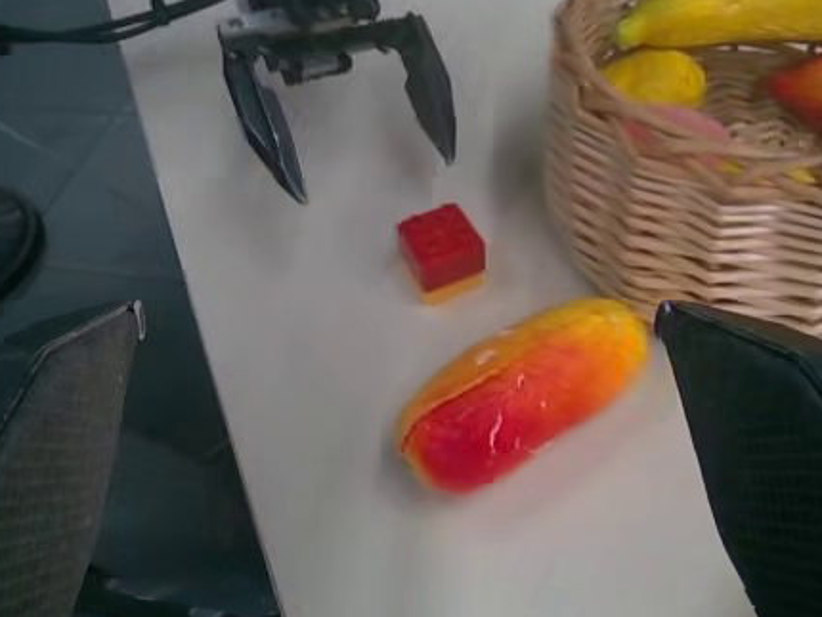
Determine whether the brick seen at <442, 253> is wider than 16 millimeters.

yes

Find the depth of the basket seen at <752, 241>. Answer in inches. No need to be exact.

about 10 inches

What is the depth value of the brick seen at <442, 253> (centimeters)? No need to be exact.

about 33 centimeters

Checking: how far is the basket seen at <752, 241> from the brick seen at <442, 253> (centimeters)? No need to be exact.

about 12 centimeters

